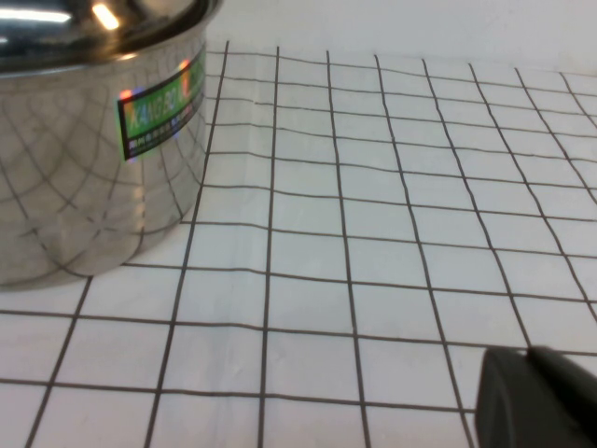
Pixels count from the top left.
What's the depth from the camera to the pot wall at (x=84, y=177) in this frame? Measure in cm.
27.4
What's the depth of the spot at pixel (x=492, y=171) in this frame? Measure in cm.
46.4
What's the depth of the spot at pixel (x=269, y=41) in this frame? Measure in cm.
57.9
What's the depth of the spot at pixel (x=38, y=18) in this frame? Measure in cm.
22.1
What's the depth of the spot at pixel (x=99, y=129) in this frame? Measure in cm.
26.0
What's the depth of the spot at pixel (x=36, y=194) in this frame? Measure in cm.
26.6
